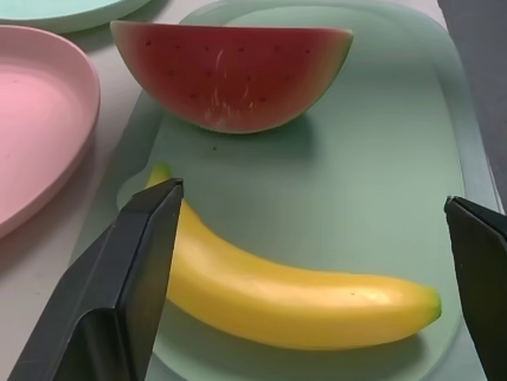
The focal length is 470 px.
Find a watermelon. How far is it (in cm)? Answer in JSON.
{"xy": [226, 80], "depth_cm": 26.4}
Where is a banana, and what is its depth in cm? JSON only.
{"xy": [264, 302], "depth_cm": 19.4}
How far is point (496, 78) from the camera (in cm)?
134.2
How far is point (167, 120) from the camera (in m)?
0.30
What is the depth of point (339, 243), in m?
0.24
